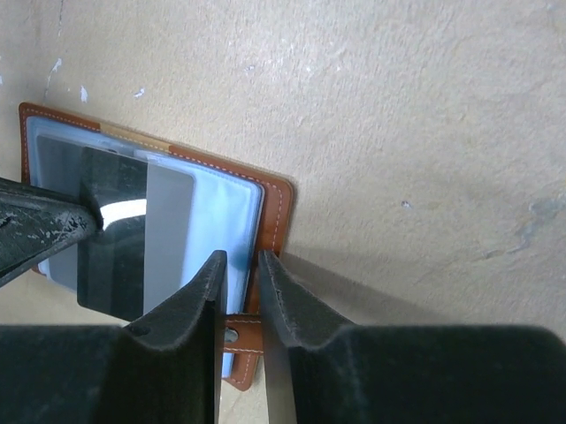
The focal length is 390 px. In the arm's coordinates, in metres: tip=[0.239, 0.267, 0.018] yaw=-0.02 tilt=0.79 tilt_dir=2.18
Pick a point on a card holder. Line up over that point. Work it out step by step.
Card holder: pixel (277, 187)
Going straight down, the gripper lands at: (247, 254)
Error right in the picture ≈ 0.010 m
Error up in the picture ≈ 0.027 m
Picture right, in the arm's axes = (cos(yaw), sin(yaw)) = (cos(-0.02), sin(-0.02)) = (1.000, -0.020)
Picture up, in the arm's axes = (-sin(yaw), cos(yaw)) = (0.020, 1.000)
Move = error right × picture right + error up × picture up = 0.010 × (1.000, -0.020) + 0.027 × (0.020, 1.000) = (0.011, 0.027) m
Goal = tip + move = (0.239, 0.267) + (0.011, 0.027) = (0.250, 0.294) m
Length of the move = √(0.011² + 0.027²) = 0.029 m
Lined up to begin with (within 0.02 m)? 0.029 ≥ 0.02, so no
